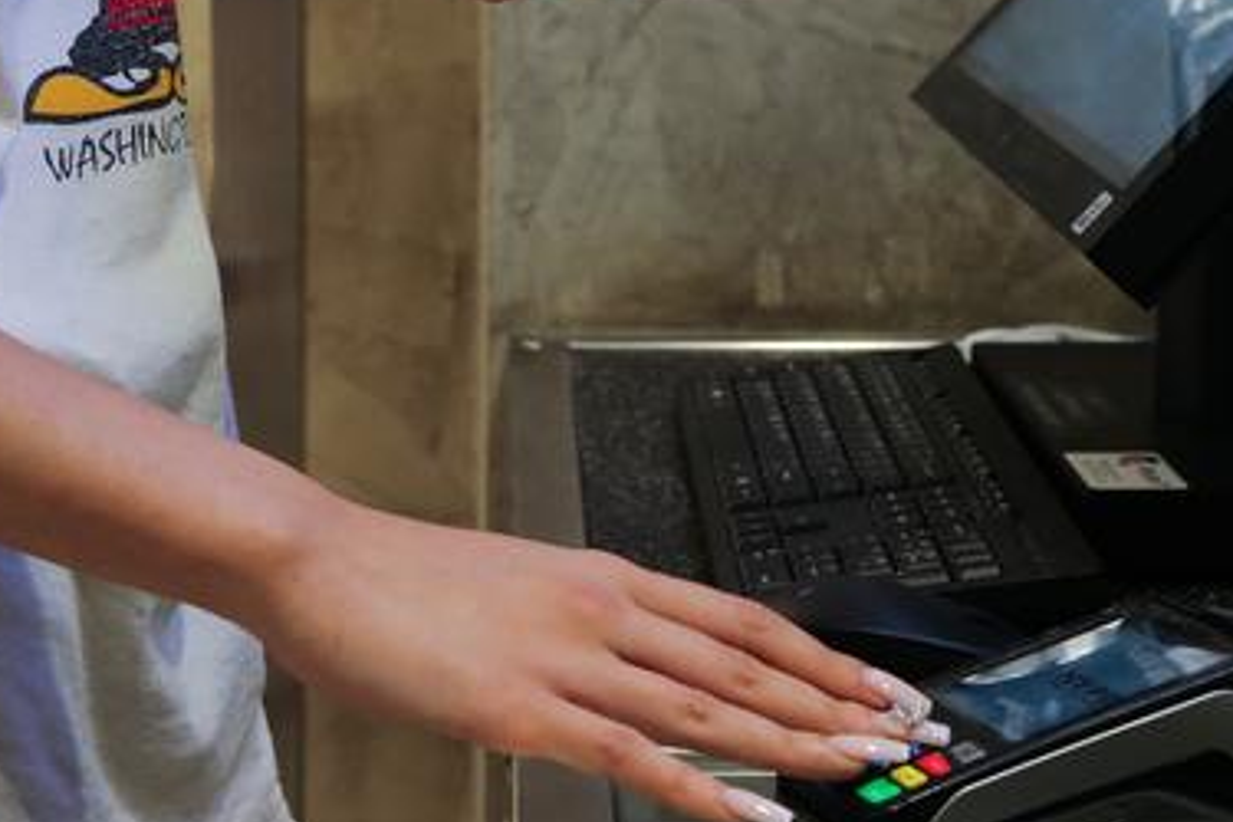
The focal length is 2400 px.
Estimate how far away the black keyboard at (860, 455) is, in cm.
117.0
